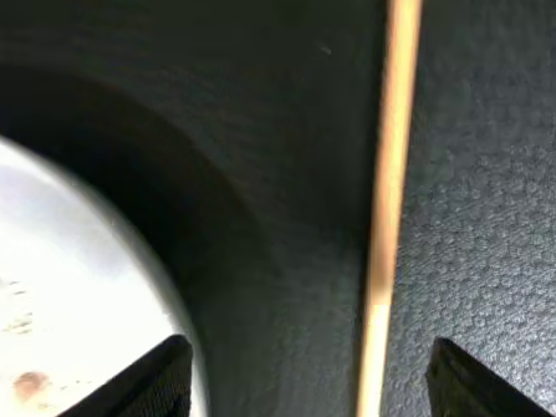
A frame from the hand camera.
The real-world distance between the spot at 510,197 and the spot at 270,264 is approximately 2.8 inches.
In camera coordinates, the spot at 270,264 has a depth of 5.0 inches.
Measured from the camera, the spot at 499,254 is 4.3 inches away.
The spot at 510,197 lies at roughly 4.1 inches from the camera.
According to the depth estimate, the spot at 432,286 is 4.5 inches from the camera.
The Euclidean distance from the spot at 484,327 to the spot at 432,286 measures 0.8 inches.
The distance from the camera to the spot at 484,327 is 4.5 inches.
